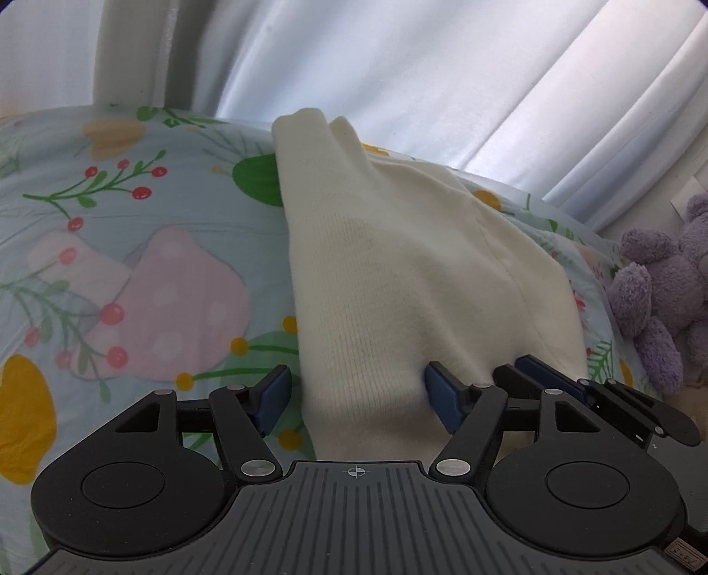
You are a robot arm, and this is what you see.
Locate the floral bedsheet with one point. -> (x=133, y=248)
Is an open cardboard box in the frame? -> no
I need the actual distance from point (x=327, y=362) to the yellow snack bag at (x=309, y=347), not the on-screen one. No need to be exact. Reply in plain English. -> This photo doesn't show any yellow snack bag.
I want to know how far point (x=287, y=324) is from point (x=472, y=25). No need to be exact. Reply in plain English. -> Around 351 mm, point to point.
